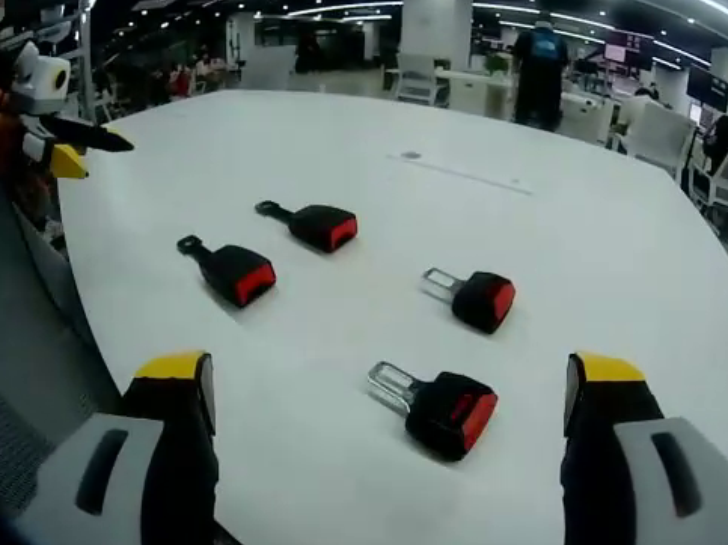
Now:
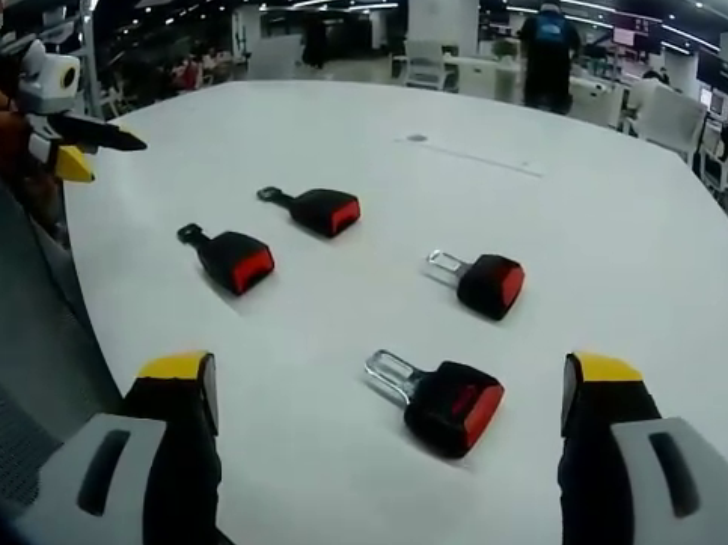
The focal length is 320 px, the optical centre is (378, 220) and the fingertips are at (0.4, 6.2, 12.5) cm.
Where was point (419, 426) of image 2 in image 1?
[419, 432]
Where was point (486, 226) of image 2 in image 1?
[479, 242]
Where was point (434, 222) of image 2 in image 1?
[429, 238]
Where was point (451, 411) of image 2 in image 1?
[449, 418]
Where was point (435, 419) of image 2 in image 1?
[434, 424]
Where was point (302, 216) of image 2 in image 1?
[300, 231]
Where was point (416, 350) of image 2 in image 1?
[414, 361]
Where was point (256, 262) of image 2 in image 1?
[259, 276]
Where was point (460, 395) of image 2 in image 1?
[457, 403]
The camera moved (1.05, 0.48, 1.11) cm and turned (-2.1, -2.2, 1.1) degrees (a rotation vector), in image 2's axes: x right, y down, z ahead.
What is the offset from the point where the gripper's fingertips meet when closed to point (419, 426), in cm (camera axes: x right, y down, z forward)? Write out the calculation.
Match in image 1: (419, 432)
Lens distortion: too large to triangulate
Depth by eye ≈ 15.4 cm
Right of the camera ≈ 2.4 cm
Down from the camera ≈ 11.8 cm
Offset = (right, down, depth) - fingertips = (2.4, 11.8, 15.4) - (0.4, 6.2, 12.5) = (2.0, 5.6, 2.9) cm
Would closing now pinch that exact spot? no
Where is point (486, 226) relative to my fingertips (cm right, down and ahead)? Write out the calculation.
Match in image 1: (479, 242)
Lens distortion: small
Without the rotation = (479, 242) rotated by (2.1, 2.2, -1.1) degrees = (493, 228)
Shift in x = 493 - 486 = 7 px, too small to triangulate
Depth by eye ≈ 35.1 cm
Right of the camera ≈ 12.3 cm
Down from the camera ≈ 0.7 cm
Offset = (right, down, depth) - fingertips = (12.3, 0.7, 35.1) - (0.4, 6.2, 12.5) = (11.9, -5.5, 22.6) cm
Would closing now pinch that exact spot? no
